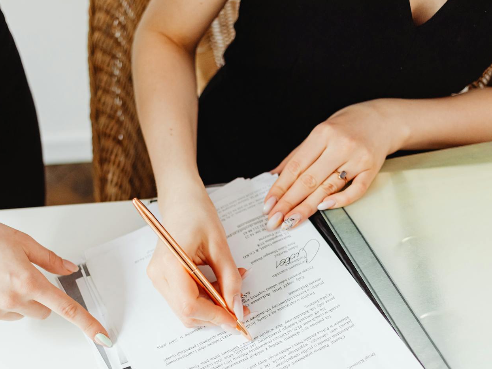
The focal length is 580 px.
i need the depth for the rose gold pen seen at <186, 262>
428 mm, roughly.
